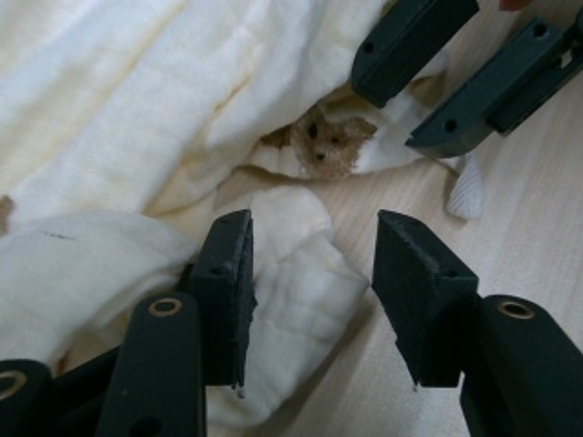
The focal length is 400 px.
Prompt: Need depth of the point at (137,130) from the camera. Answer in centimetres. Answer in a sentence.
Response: In camera coordinates, the point at (137,130) has a depth of 9.8 centimetres.

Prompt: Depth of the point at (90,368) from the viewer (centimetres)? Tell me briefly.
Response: The point at (90,368) is at a depth of 6.0 centimetres.

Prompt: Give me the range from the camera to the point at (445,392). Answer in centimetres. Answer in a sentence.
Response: The range from the camera to the point at (445,392) is 10.6 centimetres.

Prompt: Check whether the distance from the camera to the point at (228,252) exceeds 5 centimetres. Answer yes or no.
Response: yes

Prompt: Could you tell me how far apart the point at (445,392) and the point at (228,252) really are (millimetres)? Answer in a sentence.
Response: In the real scene, the point at (445,392) and the point at (228,252) are separated by 74 millimetres, point to point.

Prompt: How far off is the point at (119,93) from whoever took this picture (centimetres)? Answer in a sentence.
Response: Measured from the camera, the point at (119,93) is 9.9 centimetres away.

